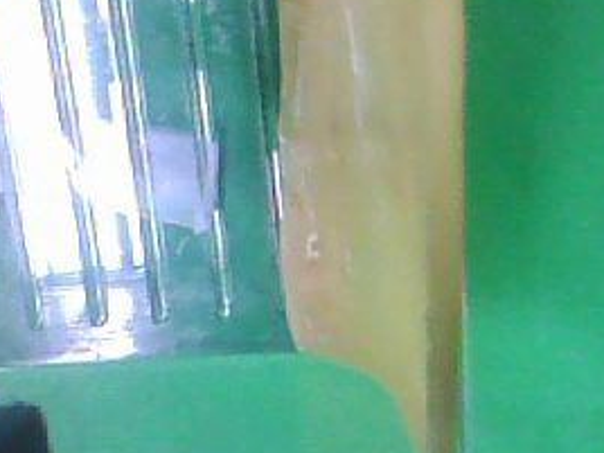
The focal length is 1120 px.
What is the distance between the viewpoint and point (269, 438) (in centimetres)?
21.2

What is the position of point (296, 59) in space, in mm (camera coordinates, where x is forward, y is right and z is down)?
(181, -1, -27)

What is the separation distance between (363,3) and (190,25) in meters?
0.029

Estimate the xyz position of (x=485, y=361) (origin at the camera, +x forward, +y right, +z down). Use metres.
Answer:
(0.204, 0.033, 0.024)

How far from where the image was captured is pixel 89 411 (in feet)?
0.696

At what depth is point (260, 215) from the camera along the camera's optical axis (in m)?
0.194

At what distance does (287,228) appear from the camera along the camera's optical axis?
0.637 feet

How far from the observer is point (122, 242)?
19.8 cm

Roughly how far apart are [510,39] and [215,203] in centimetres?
5.7

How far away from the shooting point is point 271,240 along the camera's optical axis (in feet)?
0.644

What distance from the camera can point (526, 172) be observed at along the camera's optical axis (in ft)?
0.621

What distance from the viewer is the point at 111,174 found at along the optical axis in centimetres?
19.3

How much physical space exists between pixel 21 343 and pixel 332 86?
0.249ft

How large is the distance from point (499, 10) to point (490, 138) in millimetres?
22

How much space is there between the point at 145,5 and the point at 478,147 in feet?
0.196

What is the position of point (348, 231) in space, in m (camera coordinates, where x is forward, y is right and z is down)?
(0.189, 0.008, 0.001)

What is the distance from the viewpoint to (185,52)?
185 mm
